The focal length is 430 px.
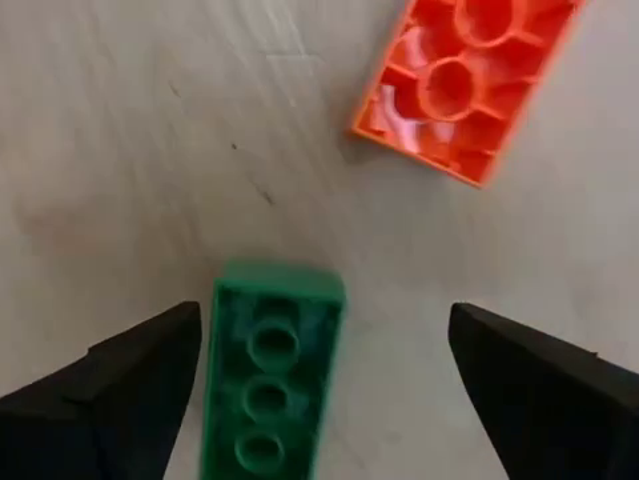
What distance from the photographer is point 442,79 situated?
0.09 m

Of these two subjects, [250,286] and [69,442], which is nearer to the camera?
[69,442]

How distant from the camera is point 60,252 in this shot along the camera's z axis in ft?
0.38

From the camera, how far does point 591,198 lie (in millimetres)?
117

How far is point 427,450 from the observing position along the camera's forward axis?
0.14 meters

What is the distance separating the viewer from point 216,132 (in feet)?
0.36

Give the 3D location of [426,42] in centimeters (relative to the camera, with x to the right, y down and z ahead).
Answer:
(2.2, -4.0, 8.9)

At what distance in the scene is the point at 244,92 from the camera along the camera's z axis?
0.11 metres

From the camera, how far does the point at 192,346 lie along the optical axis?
0.10 metres

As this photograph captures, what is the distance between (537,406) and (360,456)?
7.3 centimetres

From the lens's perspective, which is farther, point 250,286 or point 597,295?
point 597,295

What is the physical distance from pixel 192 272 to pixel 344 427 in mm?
66

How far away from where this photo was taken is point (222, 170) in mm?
112

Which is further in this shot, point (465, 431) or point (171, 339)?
point (465, 431)

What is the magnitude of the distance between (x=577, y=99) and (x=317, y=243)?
74 mm

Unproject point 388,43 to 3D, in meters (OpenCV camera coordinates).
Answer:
(0.016, -0.048, 0.106)

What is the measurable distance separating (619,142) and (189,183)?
111mm
